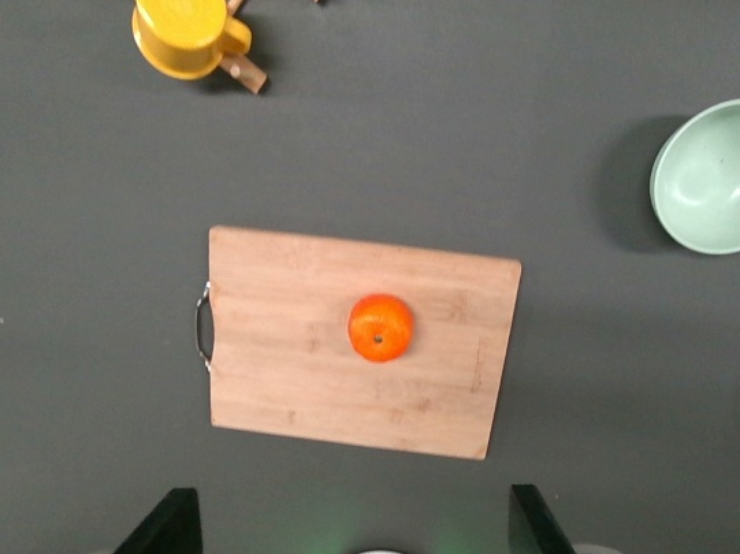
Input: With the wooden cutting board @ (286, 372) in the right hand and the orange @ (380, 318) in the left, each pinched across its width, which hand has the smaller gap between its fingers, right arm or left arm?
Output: left arm
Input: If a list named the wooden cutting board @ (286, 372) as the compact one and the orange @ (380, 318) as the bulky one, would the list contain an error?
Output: yes
